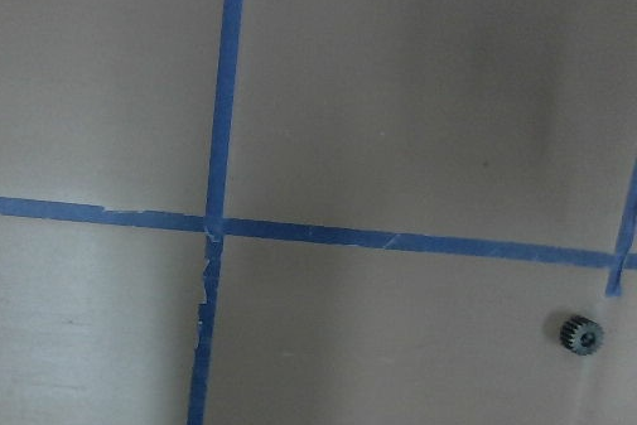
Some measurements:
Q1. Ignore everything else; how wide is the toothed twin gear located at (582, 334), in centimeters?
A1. Approximately 2.7 cm

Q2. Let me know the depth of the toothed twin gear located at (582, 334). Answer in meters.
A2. Approximately 0.349 m

